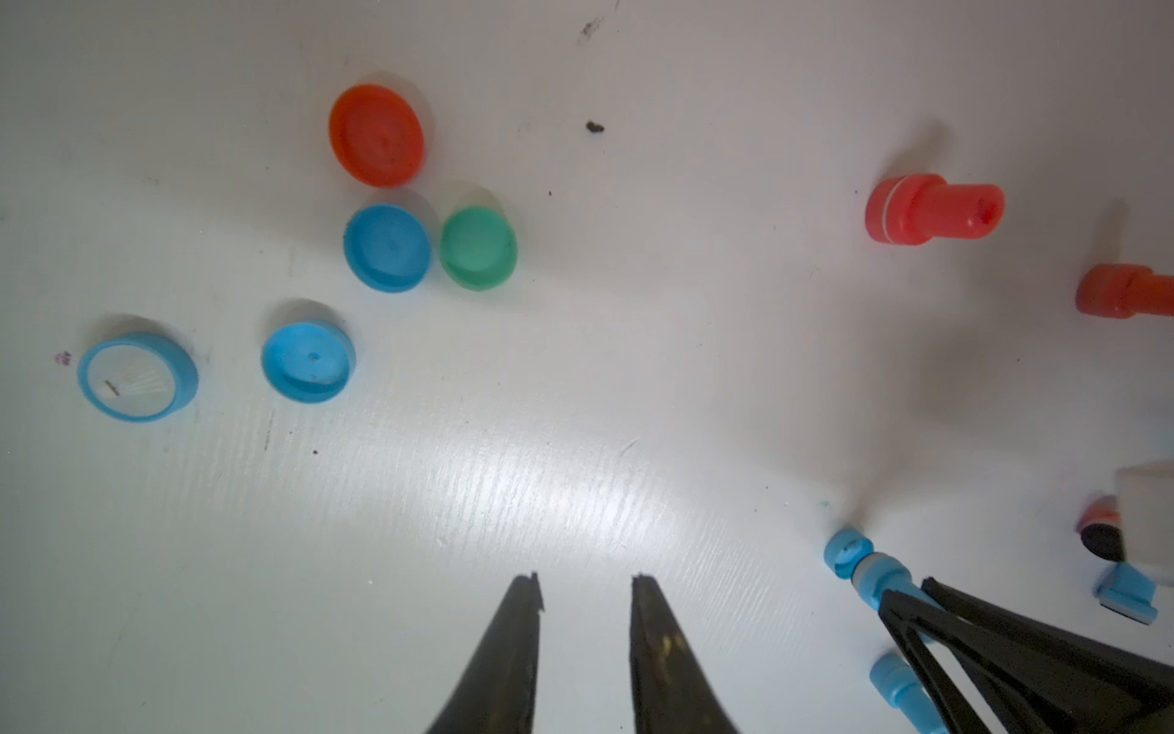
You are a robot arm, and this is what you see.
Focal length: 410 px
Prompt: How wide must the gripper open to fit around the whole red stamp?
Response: 24 mm

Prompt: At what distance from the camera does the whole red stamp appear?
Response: 157 mm

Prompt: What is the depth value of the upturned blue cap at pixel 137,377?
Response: 128 mm

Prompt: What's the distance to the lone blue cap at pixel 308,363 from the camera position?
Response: 142 mm

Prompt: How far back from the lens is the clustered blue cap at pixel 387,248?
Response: 136 mm

